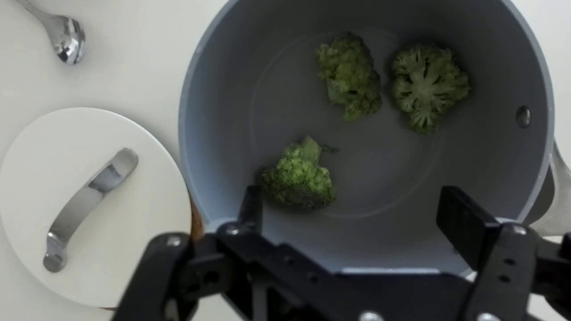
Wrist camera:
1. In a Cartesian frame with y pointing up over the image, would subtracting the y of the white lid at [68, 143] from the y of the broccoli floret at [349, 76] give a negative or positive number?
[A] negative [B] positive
B
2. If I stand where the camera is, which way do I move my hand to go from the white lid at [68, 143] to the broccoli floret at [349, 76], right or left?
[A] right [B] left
A
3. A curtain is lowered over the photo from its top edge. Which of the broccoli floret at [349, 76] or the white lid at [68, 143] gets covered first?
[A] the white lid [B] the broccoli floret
B
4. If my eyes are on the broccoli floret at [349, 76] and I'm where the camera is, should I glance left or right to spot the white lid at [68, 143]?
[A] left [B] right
A
